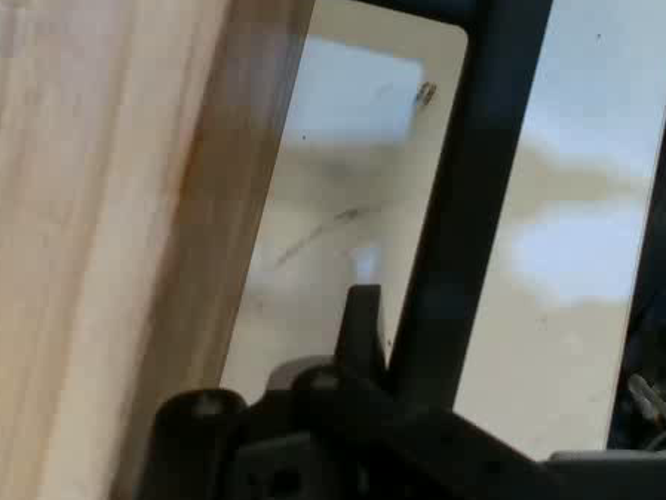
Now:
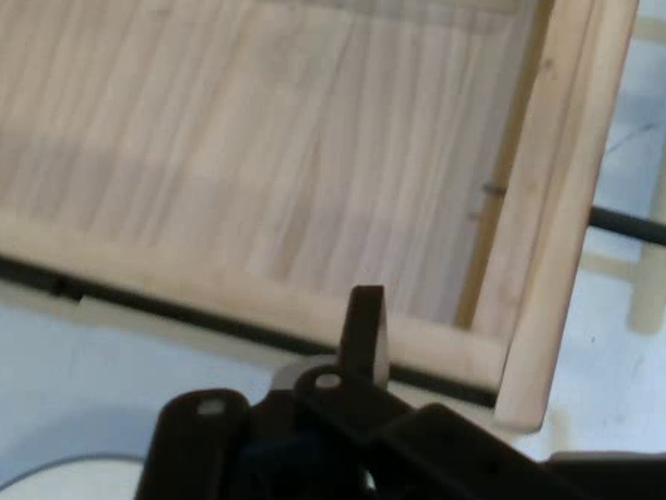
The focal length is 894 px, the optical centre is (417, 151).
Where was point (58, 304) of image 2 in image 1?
out of view
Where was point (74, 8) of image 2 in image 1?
out of view
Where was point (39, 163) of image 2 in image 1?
out of view
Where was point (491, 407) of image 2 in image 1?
out of view
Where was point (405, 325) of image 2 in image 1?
out of view
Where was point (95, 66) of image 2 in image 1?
out of view
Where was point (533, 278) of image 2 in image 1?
out of view
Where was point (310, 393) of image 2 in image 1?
on the gripper
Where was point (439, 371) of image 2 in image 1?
out of view
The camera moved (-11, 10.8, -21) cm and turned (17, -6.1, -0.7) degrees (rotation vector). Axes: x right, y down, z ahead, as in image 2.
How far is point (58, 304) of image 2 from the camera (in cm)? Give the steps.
In image 1: out of view, so can't triangulate
Depth: about 45.4 cm
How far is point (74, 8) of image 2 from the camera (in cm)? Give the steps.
In image 1: out of view, so can't triangulate
Depth: about 47.5 cm
